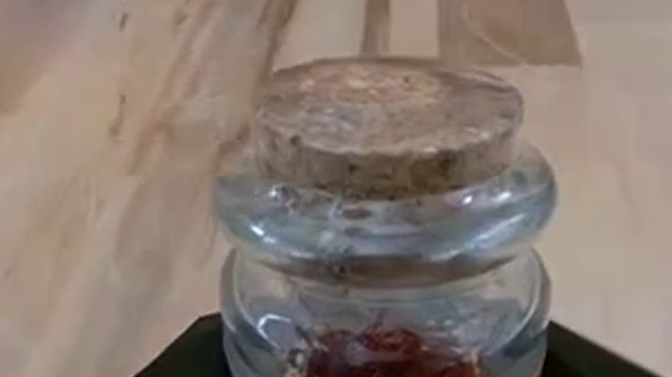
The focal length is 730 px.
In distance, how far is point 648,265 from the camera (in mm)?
167

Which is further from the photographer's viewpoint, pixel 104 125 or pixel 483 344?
pixel 104 125

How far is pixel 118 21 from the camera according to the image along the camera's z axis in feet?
0.918

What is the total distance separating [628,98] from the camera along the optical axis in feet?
0.729

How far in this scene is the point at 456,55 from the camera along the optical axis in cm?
24.7

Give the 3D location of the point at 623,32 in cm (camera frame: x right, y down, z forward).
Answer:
(9.7, -5.2, 25.5)

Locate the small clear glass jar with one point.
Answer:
(386, 312)

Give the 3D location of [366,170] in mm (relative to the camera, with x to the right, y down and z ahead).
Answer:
(3, -2, 74)

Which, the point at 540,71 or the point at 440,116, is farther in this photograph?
the point at 540,71

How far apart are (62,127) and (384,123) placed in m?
0.168

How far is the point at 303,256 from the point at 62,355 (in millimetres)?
97

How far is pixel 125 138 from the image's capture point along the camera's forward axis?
215 millimetres

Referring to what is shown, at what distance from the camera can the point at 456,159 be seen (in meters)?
0.075

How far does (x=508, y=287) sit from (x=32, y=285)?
0.125 metres

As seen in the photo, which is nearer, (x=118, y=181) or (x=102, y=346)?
(x=102, y=346)

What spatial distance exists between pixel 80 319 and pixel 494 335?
109 mm

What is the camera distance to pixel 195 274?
0.550ft

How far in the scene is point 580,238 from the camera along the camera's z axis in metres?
0.174
